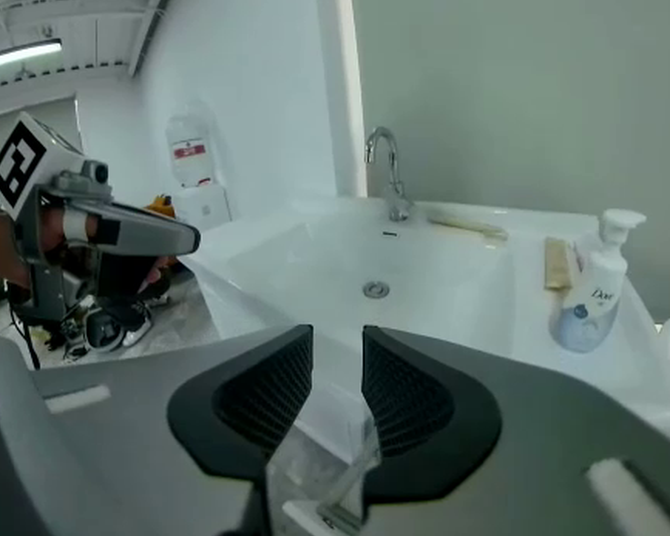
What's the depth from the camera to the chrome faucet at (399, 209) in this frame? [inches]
Around 22.1 in.
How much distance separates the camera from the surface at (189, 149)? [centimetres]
I'd estimate 117.6 cm.
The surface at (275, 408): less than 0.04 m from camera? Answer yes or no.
No
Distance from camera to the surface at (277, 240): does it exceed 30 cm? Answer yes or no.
Yes
